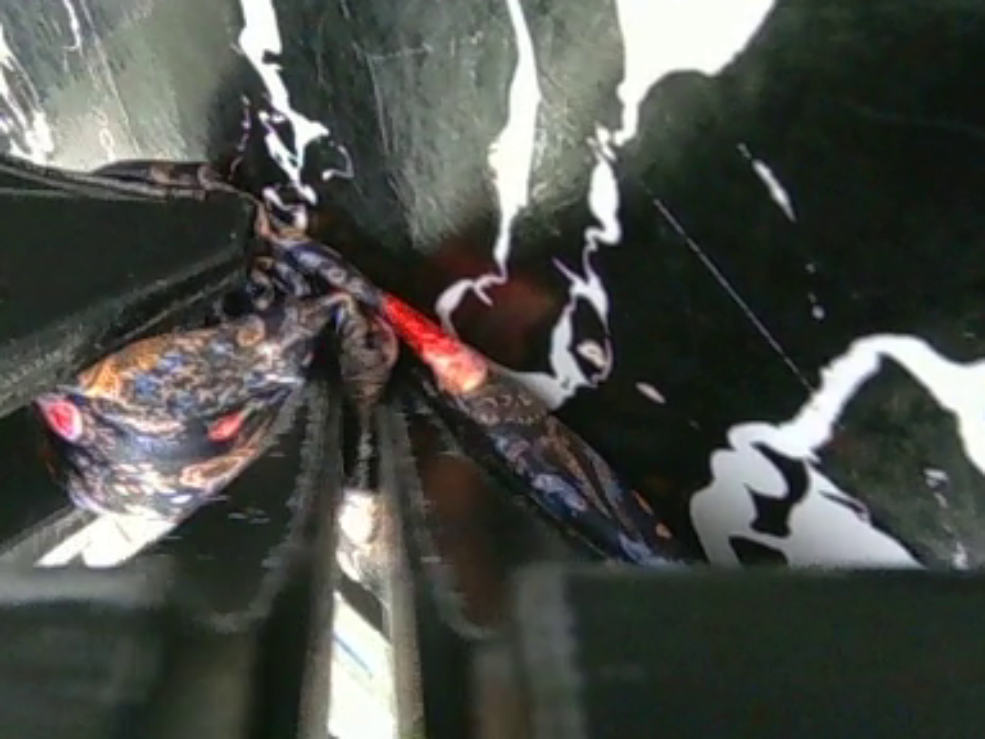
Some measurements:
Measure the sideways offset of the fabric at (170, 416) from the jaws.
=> 24 mm left
